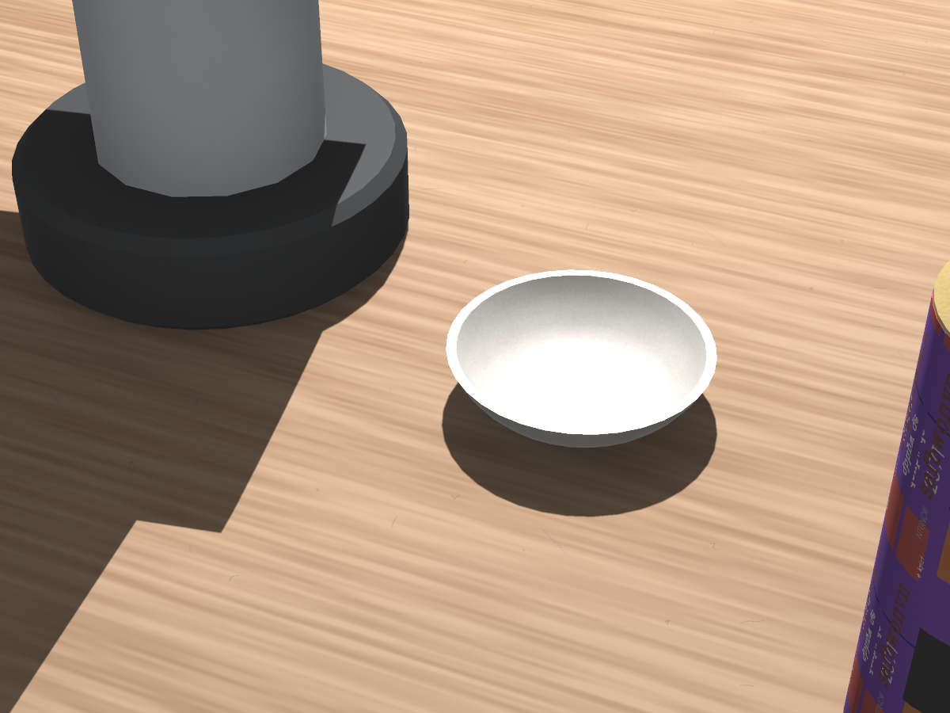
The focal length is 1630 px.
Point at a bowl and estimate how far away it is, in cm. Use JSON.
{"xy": [581, 356], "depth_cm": 50.5}
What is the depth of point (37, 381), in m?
0.50
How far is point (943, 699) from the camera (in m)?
0.35
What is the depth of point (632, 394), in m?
0.49
